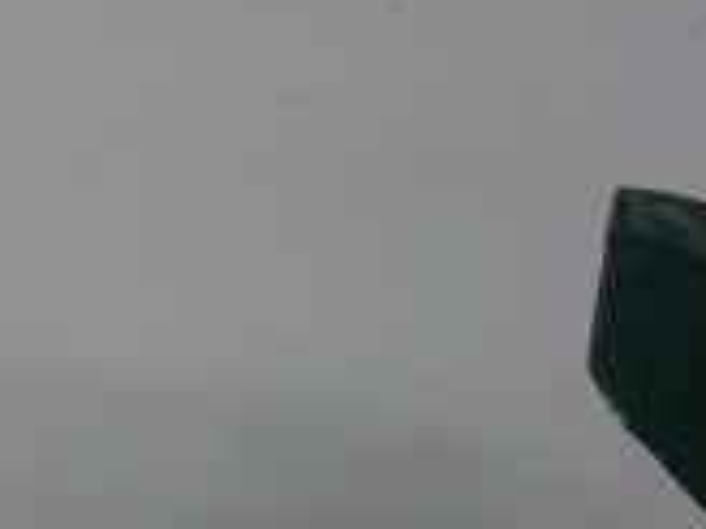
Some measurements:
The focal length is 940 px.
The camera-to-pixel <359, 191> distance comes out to 9.7 inches.
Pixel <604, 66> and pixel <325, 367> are 5.0 inches apart.
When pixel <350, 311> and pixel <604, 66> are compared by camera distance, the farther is pixel <604, 66>.
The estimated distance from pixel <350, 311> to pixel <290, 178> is 1.7 inches.
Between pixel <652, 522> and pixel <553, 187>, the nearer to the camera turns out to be pixel <652, 522>.
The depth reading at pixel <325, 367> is 8.5 inches.
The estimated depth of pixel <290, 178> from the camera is 9.8 inches.
